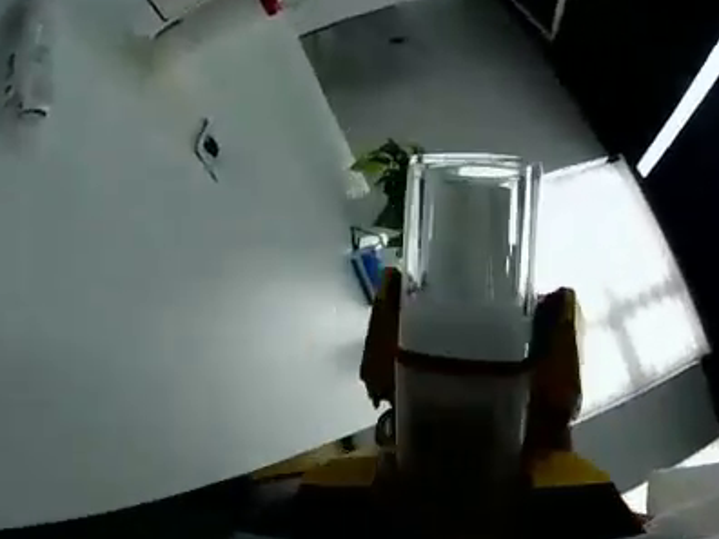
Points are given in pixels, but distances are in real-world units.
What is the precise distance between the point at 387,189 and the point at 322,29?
118.64 inches

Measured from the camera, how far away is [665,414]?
192.8cm

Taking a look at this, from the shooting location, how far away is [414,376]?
0.080 metres

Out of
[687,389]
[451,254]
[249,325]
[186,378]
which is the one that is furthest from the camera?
[687,389]

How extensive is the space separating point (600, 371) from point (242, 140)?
2554mm

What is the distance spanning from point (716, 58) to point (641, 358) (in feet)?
6.636

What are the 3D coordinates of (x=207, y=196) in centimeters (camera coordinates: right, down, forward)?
(-15.4, -7.0, 35.7)

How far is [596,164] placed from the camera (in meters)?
2.450

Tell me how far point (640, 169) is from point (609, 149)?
0.468 metres

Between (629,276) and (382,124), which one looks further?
(382,124)

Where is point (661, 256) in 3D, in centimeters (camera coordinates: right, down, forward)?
(219.7, -10.2, 218.2)

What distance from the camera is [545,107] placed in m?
2.650

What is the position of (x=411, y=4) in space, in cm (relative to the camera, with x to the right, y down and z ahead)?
(35.1, -264.5, 316.1)

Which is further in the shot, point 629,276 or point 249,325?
point 629,276

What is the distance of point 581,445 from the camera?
2047mm

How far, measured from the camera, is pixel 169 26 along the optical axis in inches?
10.27

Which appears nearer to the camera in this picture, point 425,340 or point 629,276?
point 425,340

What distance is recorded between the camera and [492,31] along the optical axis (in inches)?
115.11

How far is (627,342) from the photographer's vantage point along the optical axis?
83.70 inches

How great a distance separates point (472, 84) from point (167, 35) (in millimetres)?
3071

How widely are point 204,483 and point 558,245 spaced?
265.8 centimetres

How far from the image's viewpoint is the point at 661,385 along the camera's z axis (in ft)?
6.514

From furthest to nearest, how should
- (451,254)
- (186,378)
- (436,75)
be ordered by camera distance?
1. (436,75)
2. (186,378)
3. (451,254)
